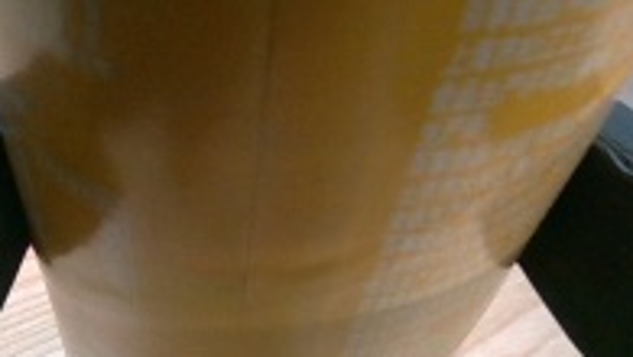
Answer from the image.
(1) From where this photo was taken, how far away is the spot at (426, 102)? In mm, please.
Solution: 54 mm.
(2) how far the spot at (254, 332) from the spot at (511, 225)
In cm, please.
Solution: ~2.8 cm
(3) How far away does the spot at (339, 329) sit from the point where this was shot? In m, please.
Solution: About 0.075 m from the camera.
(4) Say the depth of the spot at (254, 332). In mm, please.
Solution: That's 74 mm.
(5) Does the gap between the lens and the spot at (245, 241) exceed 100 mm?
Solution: No
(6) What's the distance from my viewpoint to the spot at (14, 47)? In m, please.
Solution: It's about 0.056 m away.
